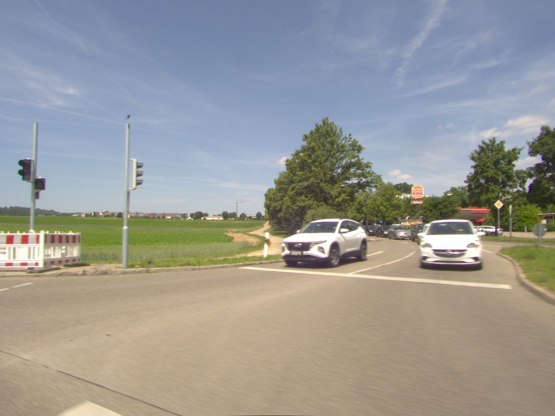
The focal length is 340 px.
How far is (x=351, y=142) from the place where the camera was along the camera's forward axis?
31.5 m

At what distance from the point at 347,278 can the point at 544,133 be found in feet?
119

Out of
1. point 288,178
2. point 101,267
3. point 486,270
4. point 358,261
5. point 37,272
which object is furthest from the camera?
point 288,178

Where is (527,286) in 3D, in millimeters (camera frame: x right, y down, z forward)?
(5157, 1560, 7141)

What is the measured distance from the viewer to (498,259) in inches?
525

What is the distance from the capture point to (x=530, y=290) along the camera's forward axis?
691 centimetres

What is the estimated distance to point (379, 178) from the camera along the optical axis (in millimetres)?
31968

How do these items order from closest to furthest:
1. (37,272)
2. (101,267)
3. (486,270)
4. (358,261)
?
(37,272)
(486,270)
(101,267)
(358,261)

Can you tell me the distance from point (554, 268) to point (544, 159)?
29.7 m

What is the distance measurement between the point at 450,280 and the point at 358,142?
78.3 ft

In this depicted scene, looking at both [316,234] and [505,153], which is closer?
[316,234]

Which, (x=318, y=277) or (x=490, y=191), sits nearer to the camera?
(x=318, y=277)

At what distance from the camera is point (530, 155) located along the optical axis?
33.6 m

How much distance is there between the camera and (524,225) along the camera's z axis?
215 ft

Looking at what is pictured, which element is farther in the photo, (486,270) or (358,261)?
(358,261)

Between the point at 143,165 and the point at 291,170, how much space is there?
22.3 meters

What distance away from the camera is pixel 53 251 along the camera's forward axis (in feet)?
37.7

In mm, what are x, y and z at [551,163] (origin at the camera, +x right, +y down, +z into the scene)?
(27555, -4257, 35017)

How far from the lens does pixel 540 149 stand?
32196mm

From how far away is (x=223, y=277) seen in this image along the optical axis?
9.25m

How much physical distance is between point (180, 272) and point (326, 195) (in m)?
24.6

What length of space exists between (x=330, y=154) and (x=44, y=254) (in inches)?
996

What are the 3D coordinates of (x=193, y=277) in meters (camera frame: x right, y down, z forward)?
(-2.30, 1.83, 9.24)
